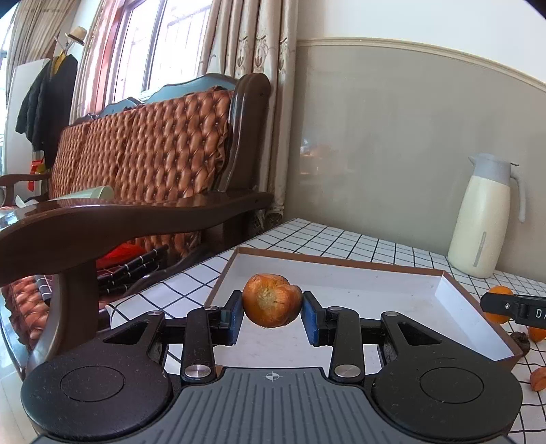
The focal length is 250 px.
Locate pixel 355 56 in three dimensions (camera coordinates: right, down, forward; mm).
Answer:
(227, -495, 552)

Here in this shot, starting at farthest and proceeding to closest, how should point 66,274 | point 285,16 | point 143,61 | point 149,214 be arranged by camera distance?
1. point 143,61
2. point 285,16
3. point 149,214
4. point 66,274

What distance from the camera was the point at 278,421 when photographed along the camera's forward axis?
0.143ft

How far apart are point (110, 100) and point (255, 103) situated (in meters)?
1.461

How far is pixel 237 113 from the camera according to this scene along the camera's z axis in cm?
57.1

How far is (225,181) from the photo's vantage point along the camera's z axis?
59.3 cm

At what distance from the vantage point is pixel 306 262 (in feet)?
1.125

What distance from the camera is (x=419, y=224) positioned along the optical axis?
1.919ft

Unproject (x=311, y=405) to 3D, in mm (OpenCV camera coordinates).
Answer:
(9, 38, 49)

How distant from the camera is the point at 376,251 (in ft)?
1.731

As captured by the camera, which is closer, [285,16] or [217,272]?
[217,272]

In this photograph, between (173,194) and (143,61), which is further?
(143,61)

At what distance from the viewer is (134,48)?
124.8 cm

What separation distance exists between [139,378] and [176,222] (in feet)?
1.231

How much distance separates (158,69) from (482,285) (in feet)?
5.247

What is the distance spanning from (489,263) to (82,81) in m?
2.213

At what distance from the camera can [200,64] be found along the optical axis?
0.680m

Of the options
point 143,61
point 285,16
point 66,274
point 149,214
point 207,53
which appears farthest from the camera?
point 143,61

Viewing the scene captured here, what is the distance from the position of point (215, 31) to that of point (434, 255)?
93.3 cm

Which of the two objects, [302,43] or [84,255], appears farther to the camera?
[302,43]

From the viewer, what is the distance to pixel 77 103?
3.901ft

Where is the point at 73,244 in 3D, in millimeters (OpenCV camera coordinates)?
(-237, 10, 236)

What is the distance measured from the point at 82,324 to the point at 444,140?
835mm
